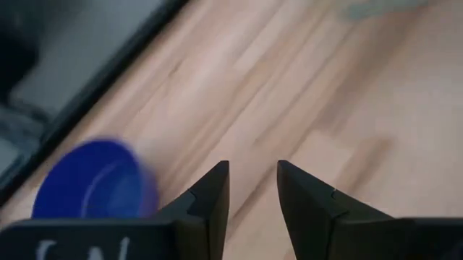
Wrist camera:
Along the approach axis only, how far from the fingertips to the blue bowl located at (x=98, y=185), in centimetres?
Close to 12.8 centimetres.
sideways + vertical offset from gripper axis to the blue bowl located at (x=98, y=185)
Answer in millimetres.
Shift 162 millimetres to the left and 90 millimetres down.
